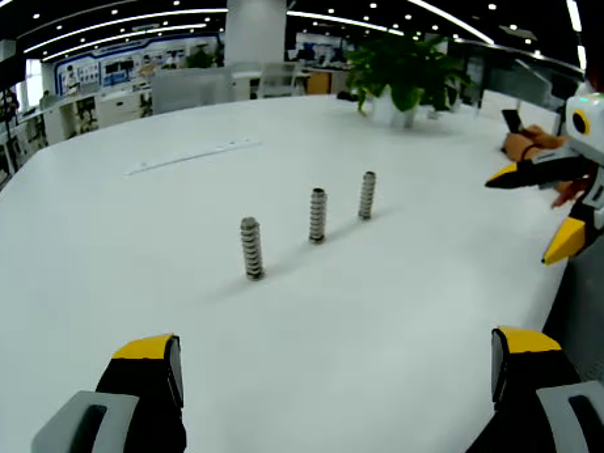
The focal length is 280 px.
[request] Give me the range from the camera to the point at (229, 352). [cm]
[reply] About 18.3 centimeters.
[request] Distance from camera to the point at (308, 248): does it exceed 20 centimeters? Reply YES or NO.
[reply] YES.
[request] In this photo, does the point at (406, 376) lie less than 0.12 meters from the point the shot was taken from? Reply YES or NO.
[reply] NO.
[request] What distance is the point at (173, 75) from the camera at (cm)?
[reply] About 116.4 centimeters.
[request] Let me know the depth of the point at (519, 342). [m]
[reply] About 0.073 meters.
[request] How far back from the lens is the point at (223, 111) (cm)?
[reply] About 87.6 centimeters.
